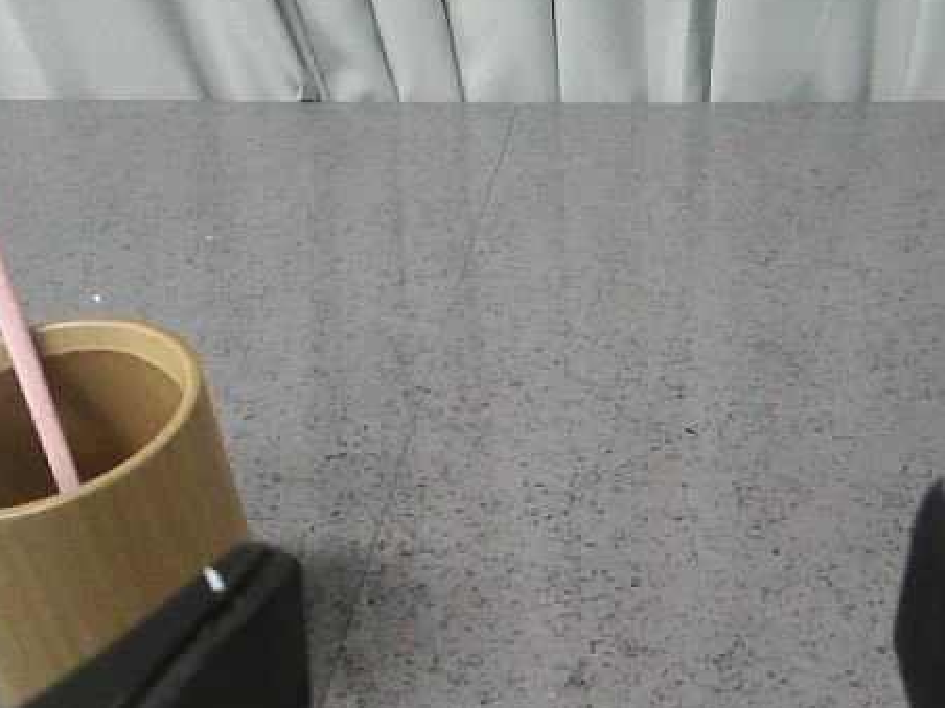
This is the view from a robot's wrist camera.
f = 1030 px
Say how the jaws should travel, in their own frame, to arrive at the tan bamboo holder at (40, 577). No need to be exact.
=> 5 inches to the left, 3 inches down and 4 inches forward.
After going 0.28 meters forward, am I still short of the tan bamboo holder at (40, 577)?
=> Nope.
